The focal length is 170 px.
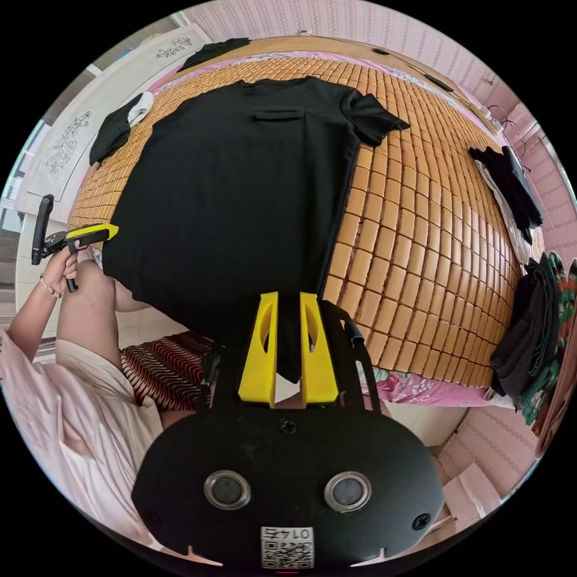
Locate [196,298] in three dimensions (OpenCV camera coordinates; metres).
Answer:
(-0.113, 0.004, 0.183)

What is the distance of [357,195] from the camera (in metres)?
0.162

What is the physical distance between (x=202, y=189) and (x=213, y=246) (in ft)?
0.292

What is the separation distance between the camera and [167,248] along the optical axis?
0.177 m

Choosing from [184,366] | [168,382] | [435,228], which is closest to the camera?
[435,228]

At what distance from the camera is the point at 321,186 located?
0.502 feet

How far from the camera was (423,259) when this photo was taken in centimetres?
15.4

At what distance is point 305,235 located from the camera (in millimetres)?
156

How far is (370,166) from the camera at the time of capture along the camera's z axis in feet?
0.529

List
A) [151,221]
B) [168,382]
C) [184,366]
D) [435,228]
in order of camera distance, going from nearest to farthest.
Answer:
[435,228] < [151,221] < [168,382] < [184,366]

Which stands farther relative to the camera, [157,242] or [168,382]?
[168,382]

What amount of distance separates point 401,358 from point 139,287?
0.368 metres

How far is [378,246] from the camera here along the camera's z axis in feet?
0.525

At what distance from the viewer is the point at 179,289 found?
184 mm

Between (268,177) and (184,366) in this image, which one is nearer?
(268,177)

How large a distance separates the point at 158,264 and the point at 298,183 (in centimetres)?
19.9

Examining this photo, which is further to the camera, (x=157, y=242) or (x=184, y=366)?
(x=184, y=366)

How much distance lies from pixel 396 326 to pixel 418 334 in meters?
0.033

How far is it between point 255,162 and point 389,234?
0.180 metres

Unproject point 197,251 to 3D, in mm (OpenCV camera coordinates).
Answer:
(-107, -50, 173)

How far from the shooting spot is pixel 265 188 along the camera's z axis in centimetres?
16.3

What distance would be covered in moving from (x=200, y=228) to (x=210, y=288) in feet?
0.239

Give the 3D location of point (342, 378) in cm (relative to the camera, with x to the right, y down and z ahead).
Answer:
(2.2, 3.5, 6.4)
